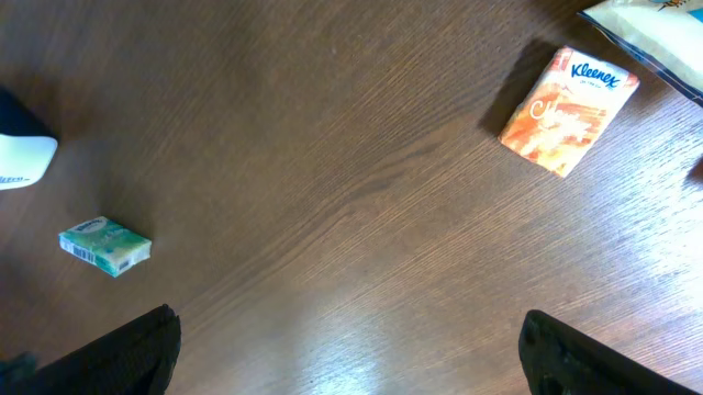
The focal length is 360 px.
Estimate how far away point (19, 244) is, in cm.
49.1
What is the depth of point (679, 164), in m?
0.256
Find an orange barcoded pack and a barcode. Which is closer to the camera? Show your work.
Orange barcoded pack: at (584, 88), depth ≈ 23.2 cm
Barcode: at (81, 252), depth ≈ 38.2 cm
Depths: 23.2 < 38.2
Closer to the camera: orange barcoded pack
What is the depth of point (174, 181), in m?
0.382
